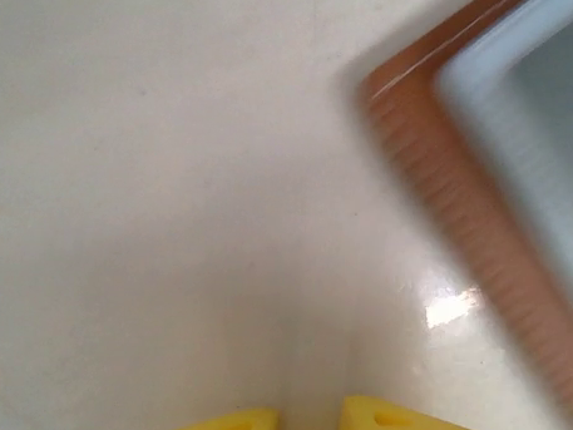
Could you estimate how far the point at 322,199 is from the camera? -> approx. 8.2 cm
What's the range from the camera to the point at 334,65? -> approx. 7.9 cm
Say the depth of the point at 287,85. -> approx. 8.0 cm
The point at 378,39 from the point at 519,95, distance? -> approx. 2.5 cm
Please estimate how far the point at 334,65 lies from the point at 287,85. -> approx. 0.8 cm
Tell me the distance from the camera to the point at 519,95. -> approx. 7.9 cm
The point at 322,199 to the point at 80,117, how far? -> approx. 4.1 cm
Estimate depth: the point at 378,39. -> approx. 7.9 cm
